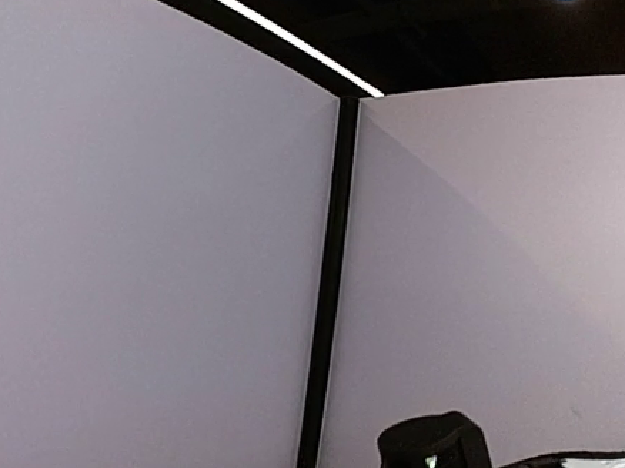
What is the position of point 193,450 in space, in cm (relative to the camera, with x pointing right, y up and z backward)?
(-19.4, -35.6, -73.7)

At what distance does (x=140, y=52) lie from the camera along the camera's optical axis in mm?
630

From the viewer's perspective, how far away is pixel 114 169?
24.29 inches

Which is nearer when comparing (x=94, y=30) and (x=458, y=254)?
(x=94, y=30)

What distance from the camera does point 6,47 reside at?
477 millimetres

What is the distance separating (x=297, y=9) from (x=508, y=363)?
3.082 metres

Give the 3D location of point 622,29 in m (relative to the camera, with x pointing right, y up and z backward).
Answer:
(2.013, 1.315, -2.539)

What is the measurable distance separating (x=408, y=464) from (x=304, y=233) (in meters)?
0.673

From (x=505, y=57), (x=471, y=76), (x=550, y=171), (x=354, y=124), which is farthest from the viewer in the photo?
(x=471, y=76)

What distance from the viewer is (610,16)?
2489mm

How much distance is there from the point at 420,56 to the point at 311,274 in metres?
2.789

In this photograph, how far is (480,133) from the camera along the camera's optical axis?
833 mm

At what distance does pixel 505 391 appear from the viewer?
749 mm

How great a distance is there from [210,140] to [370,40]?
9.651 ft

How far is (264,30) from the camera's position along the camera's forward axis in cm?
305.2

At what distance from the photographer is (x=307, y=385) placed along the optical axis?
97.2cm

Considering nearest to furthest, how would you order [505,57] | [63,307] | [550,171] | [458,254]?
[63,307], [550,171], [458,254], [505,57]

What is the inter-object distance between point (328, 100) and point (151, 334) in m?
0.580

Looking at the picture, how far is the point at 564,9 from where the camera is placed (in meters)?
2.615

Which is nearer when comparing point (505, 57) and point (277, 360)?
point (277, 360)

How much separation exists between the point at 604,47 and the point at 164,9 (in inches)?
127.41

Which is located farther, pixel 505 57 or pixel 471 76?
pixel 471 76

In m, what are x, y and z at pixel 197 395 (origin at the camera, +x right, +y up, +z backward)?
(-0.184, -0.261, -0.746)
